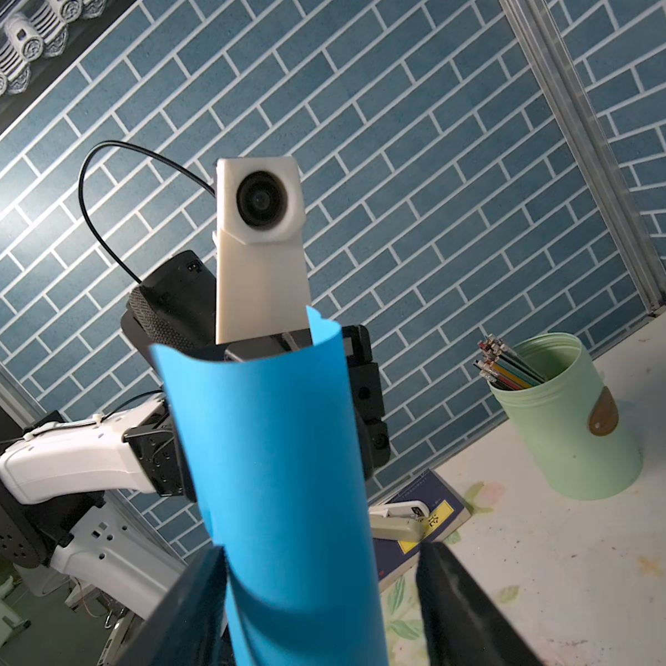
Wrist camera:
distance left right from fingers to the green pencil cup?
For the green pencil cup: 26.7 centimeters right.

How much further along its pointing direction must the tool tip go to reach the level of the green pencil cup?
Still 26.8 centimeters.

